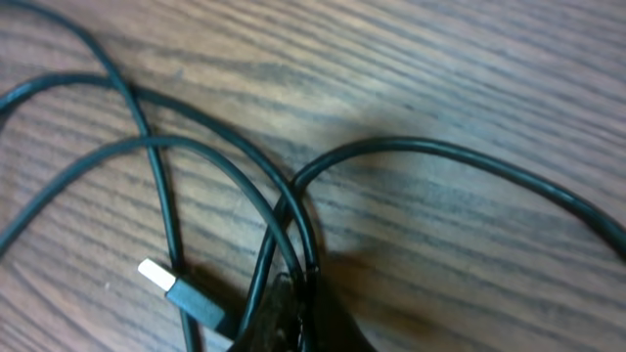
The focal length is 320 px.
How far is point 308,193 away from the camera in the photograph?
4.37 inches

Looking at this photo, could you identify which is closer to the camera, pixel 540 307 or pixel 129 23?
pixel 540 307

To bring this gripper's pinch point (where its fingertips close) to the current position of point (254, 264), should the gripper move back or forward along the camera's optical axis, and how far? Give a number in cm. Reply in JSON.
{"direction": "forward", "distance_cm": 1.9}

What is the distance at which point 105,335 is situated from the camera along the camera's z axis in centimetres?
12.4

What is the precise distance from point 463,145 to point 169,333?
0.126m

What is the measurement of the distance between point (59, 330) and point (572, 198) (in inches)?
7.61

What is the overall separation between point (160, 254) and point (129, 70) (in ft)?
0.241

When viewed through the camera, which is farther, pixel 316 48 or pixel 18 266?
pixel 18 266

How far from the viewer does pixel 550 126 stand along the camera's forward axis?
9.8 centimetres

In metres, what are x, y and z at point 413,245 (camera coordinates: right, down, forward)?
(0.034, 0.024, 0.104)

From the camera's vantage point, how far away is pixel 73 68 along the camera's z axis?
0.425 feet

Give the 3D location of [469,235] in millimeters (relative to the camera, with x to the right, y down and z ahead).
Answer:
(51, 19, 101)

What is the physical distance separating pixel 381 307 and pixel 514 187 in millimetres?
58

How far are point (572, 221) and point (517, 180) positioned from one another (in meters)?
0.020

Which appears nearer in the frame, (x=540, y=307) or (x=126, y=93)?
(x=540, y=307)

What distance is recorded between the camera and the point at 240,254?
0.377 ft

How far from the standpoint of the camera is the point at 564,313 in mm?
96

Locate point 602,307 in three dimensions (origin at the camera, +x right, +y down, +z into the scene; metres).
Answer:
(0.087, 0.040, 0.094)

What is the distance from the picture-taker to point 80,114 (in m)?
0.128

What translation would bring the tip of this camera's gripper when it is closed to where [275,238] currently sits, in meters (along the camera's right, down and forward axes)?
(-0.012, -0.013, 0.013)

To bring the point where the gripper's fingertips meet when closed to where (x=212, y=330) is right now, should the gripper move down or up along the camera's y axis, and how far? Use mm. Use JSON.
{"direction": "down", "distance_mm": 19}

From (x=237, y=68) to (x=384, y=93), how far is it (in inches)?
2.13

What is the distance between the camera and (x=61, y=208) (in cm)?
12.9

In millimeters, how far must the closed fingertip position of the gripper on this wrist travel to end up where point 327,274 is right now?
16

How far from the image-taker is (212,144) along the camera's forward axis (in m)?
0.118
